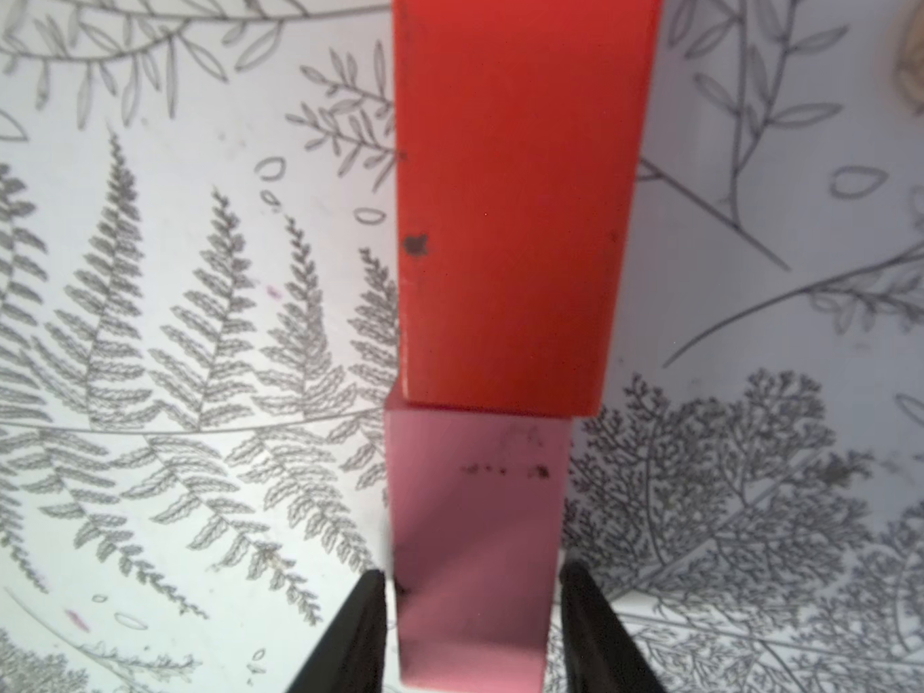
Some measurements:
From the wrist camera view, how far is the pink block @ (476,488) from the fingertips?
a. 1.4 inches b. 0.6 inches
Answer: a. 1.4 inches
